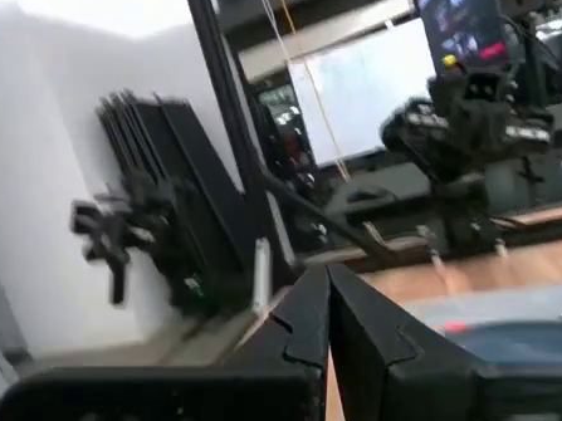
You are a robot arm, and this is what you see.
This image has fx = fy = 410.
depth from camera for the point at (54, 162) Around 312 centimetres
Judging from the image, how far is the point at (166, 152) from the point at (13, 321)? Around 212 centimetres
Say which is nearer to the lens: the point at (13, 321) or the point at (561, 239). The point at (561, 239)
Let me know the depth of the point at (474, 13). Around 113 centimetres
